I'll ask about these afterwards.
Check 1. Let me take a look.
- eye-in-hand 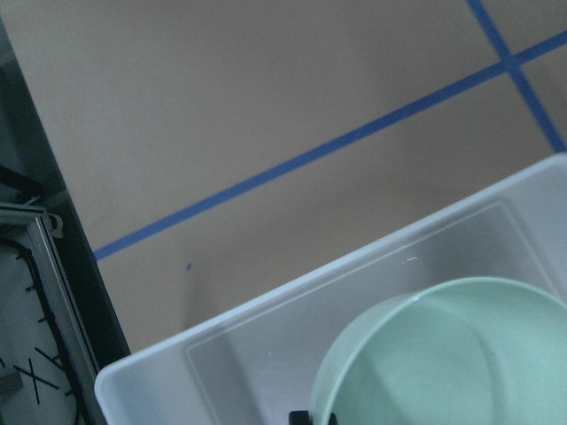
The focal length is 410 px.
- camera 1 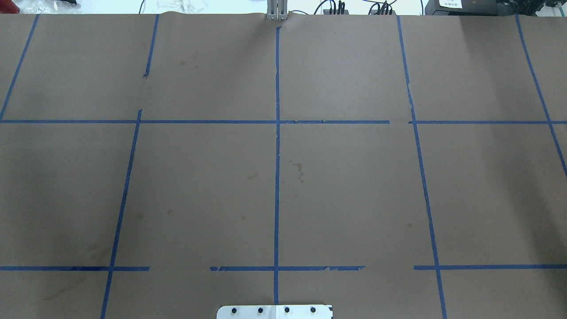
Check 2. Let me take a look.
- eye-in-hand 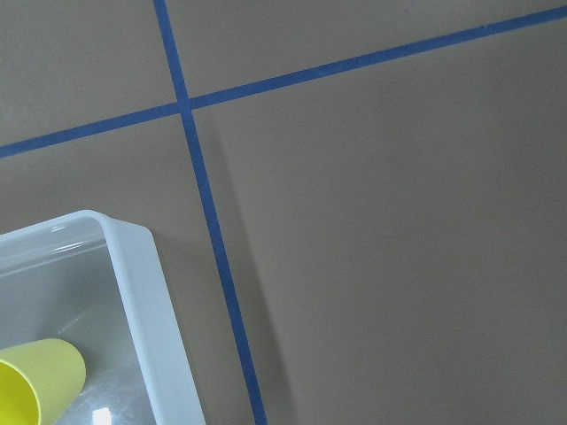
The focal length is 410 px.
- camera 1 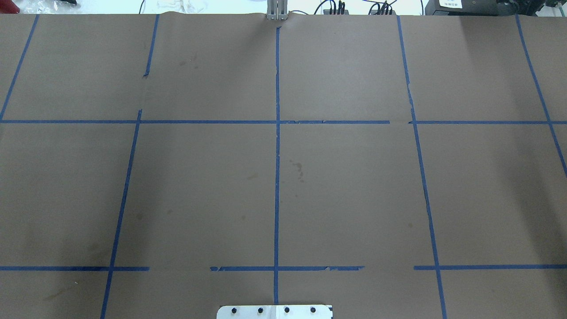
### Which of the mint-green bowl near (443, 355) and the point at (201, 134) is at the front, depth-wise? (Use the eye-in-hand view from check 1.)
the mint-green bowl near (443, 355)

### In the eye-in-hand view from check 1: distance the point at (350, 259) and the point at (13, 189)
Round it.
107 cm

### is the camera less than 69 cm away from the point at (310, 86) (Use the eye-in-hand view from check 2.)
yes

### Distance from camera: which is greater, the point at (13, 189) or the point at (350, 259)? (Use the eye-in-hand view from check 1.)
the point at (13, 189)

